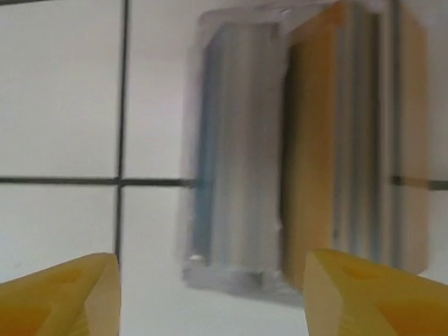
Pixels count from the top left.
Along the approach axis only, how far from the fingertips to the credit cards @ (x=320, y=136)? A rough figure will do.
Approximately 0.06 meters.

Estimate the left/right move needed to align the gripper with the credit cards @ (x=320, y=136). A rough figure will do.
Right 0.04 meters.

